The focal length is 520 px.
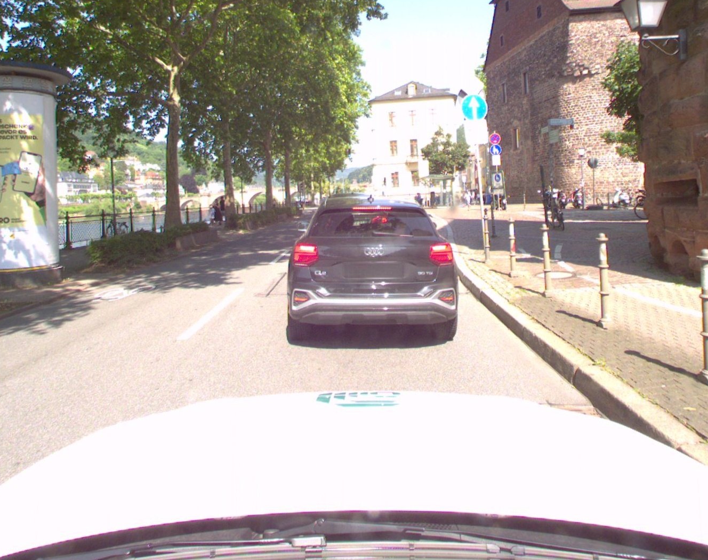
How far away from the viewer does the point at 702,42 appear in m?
5.90

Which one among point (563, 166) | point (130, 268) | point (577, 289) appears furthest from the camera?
point (563, 166)

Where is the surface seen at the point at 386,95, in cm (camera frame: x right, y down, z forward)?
(437, -2460, 6688)

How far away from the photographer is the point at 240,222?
2678 centimetres

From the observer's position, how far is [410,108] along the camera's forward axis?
66.0 metres

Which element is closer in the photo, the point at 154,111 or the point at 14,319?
the point at 14,319

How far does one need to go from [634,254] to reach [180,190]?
1546cm

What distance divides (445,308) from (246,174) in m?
48.8

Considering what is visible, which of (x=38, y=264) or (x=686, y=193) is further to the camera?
(x=38, y=264)

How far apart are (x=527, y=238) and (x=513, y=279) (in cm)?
663

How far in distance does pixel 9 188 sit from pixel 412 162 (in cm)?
6064

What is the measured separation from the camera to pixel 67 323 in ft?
23.7

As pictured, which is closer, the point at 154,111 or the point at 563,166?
the point at 154,111

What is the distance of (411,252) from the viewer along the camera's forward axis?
16.5 feet

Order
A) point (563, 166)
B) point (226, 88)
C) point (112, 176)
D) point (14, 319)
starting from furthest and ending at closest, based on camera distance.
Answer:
point (563, 166) > point (226, 88) > point (112, 176) > point (14, 319)

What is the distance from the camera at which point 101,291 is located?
10.0 meters

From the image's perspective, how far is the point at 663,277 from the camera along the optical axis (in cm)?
717

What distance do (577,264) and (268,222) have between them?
2686cm

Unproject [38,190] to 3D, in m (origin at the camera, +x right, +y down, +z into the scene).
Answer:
(-6.24, -1.77, 10.00)

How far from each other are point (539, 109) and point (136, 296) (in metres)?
40.9

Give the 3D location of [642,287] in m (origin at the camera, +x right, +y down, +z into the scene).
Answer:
(3.65, 0.06, 6.69)

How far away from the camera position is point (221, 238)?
21463mm

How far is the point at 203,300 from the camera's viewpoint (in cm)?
799
